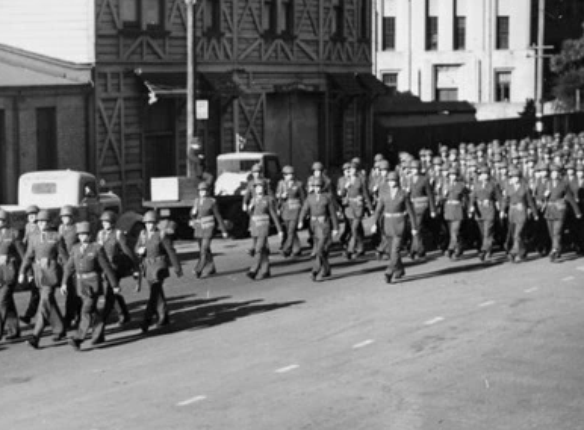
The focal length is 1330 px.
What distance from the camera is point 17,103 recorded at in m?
32.2

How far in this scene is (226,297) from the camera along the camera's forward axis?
21497 millimetres

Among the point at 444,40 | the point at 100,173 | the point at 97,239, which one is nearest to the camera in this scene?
the point at 97,239

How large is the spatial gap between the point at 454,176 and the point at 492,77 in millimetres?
50735

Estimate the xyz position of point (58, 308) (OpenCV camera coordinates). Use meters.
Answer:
(-3.18, 1.27, 17.99)

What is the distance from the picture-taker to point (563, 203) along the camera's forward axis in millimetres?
25930

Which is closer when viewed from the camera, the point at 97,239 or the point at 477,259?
the point at 97,239

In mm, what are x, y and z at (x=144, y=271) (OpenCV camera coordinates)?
(-2067, 796, 18582)

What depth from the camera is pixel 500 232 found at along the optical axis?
27317mm

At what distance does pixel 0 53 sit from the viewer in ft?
117

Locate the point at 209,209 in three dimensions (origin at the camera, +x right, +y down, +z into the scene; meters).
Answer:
(-1.50, -0.10, 24.16)

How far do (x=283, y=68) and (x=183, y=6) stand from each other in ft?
19.6

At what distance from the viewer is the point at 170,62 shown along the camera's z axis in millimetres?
38723

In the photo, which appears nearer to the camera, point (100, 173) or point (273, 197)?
point (273, 197)

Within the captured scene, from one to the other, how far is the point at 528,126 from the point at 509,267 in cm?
3629

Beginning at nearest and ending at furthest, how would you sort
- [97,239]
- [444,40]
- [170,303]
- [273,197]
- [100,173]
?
[97,239] < [170,303] < [273,197] < [100,173] < [444,40]

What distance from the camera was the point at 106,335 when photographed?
1828 centimetres

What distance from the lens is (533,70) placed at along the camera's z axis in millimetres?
76380

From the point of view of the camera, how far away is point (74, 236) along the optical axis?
1813cm

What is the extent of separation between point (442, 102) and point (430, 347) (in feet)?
180

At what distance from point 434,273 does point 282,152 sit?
828 inches

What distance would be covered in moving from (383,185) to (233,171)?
948cm

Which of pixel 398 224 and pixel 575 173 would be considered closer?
pixel 398 224
